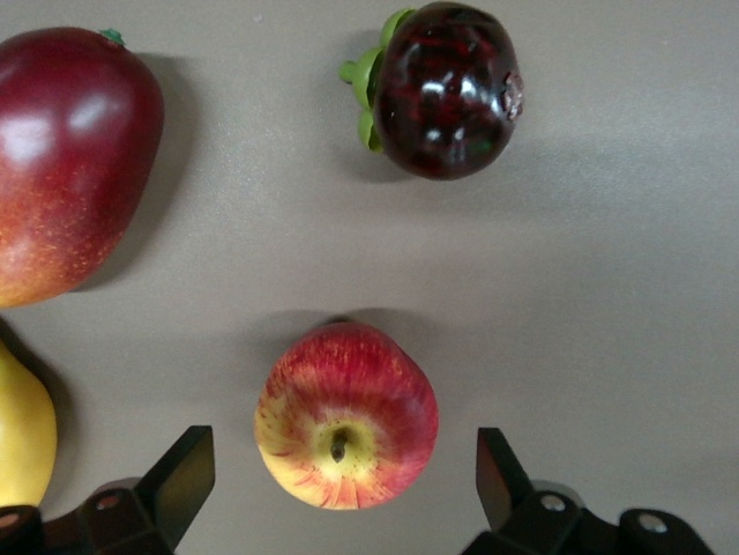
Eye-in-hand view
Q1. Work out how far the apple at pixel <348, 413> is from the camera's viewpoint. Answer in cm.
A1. 16.6 cm.

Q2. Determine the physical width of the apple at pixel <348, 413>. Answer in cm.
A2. 7.2 cm.

